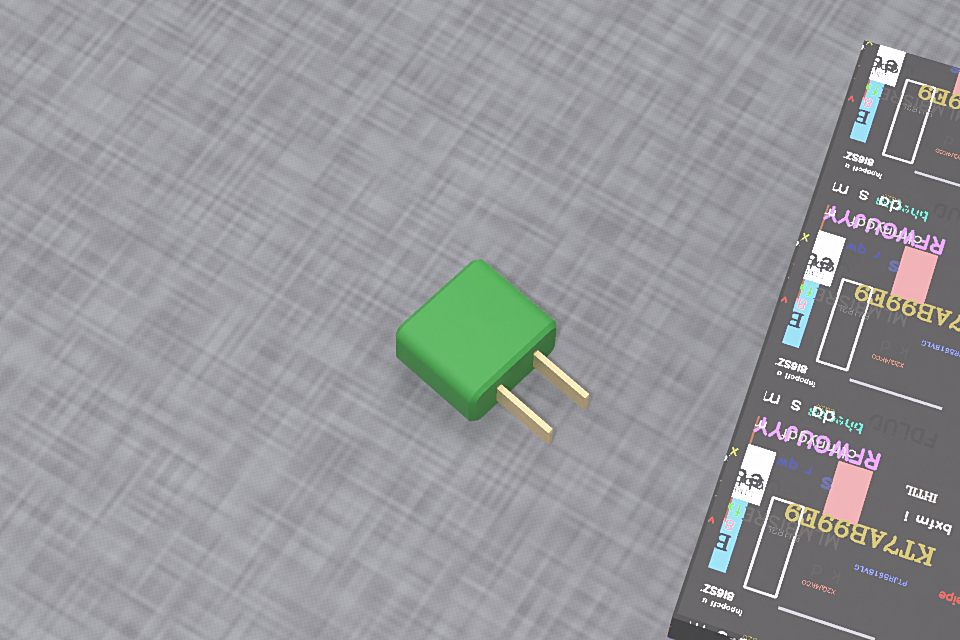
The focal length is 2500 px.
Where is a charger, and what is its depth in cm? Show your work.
Location: (483, 346)
Edges: (456, 408), (542, 310)
Apparent size = sqrt((542 - 456)^2 + (408 - 310)^2) = 130 px
Actual size ≈ 3.1 cm
Depth = focal length * actual size / apparent size = 2500 * 3.1 / 130 = 59.6 cm
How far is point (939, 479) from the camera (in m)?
0.529
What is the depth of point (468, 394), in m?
0.587
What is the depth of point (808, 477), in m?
0.529
